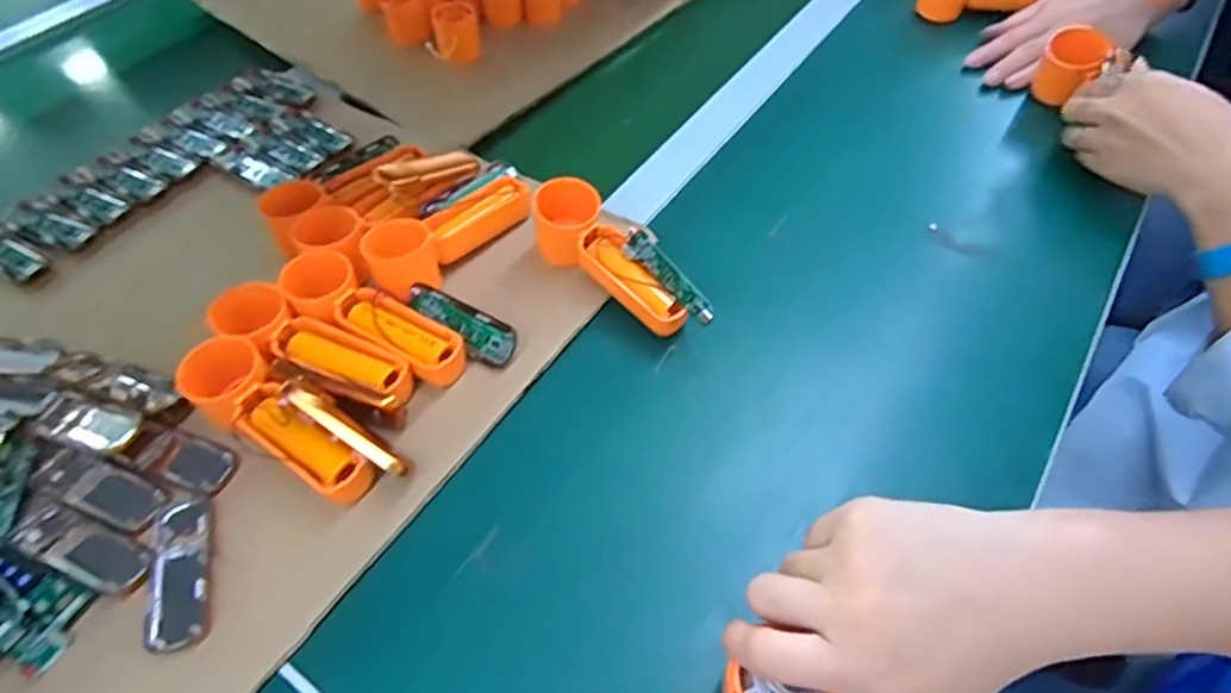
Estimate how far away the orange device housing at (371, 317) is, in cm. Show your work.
Endpoints: (284, 266), (466, 363)
Real span ≈ 12.8 cm
Apparent span = √((466 - 284)² + (363 - 266)²) = 206 px
Focal length ≈ 700 px
Depth = focal length × real span / apparent span = 700 × 12.8 / 206 = 43.5 cm
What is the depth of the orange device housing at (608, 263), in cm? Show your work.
Endpoints: (545, 181), (663, 337)
Real span ≈ 13.1 cm
Apparent span = √((663 - 545)² + (337 - 181)²) = 196 px
Depth = focal length × real span / apparent span = 700 × 13.1 / 196 = 46.8 cm
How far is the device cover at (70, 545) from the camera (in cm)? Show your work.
Endpoints: (21, 519), (143, 580)
Real span ≈ 7.2 cm
Apparent span = √((143 - 21)² + (580 - 519)²) = 136 px
Depth = focal length × real span / apparent span = 700 × 7.2 / 136 = 37.1 cm
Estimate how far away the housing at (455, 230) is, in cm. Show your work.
Endpoints: (367, 269), (530, 208)
Real span ≈ 12.1 cm
Apparent span = √((530 - 367)² + (269 - 208)²) = 174 px
Depth = focal length × real span / apparent span = 700 × 12.1 / 174 = 48.7 cm
